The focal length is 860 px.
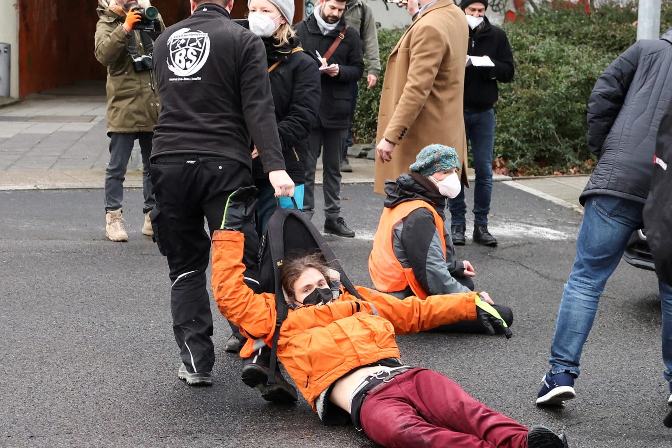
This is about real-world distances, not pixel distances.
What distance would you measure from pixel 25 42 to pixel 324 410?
15.4 metres

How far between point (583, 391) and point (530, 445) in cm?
120

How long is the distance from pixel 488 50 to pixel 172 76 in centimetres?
383

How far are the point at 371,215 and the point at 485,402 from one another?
4.19m

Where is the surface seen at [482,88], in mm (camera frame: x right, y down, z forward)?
(1164, -1078, 6801)

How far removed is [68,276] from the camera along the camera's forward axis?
19.0ft

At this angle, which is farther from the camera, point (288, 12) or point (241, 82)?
point (288, 12)

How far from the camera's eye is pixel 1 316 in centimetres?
493

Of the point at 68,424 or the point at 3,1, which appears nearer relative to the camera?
the point at 68,424

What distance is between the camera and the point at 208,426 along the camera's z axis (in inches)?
141

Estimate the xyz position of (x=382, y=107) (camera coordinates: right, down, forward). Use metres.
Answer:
(0.33, -0.83, 6.11)

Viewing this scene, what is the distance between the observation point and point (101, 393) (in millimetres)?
3904

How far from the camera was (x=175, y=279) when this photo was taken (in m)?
3.96

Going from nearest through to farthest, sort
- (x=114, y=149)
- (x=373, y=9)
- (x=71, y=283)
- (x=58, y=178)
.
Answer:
(x=71, y=283)
(x=114, y=149)
(x=58, y=178)
(x=373, y=9)

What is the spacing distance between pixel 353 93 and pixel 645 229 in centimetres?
553

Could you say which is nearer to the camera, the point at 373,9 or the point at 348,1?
the point at 348,1

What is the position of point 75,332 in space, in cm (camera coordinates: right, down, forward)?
(-143, 60, 471)

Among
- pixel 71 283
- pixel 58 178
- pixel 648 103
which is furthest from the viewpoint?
pixel 58 178

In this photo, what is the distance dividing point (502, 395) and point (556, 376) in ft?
1.25

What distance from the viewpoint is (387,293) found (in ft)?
15.8

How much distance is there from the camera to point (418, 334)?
4848 mm

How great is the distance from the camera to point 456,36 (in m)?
5.79

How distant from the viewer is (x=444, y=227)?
500cm
